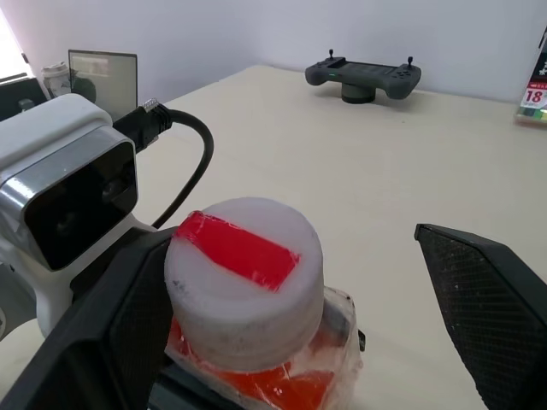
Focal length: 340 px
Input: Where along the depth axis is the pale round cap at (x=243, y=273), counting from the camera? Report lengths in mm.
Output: Roughly 84 mm from the viewpoint.
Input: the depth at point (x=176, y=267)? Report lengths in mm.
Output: It's 78 mm away.
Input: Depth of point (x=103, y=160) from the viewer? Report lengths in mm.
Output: I'd estimate 117 mm.
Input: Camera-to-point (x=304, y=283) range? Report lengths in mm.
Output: It's about 82 mm away.
